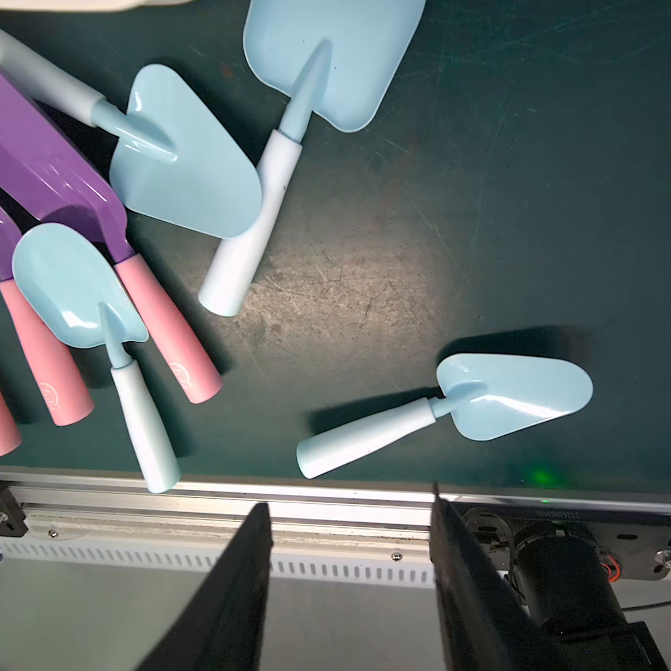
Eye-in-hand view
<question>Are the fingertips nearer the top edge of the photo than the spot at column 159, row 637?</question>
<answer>Yes</answer>
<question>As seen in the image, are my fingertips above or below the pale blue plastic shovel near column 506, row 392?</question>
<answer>Below</answer>
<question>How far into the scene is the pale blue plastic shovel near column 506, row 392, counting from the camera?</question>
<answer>0.249 m</answer>
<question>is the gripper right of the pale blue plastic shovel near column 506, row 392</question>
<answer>No</answer>
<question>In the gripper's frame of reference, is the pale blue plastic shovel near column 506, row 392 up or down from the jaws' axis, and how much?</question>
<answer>0.065 m down</answer>
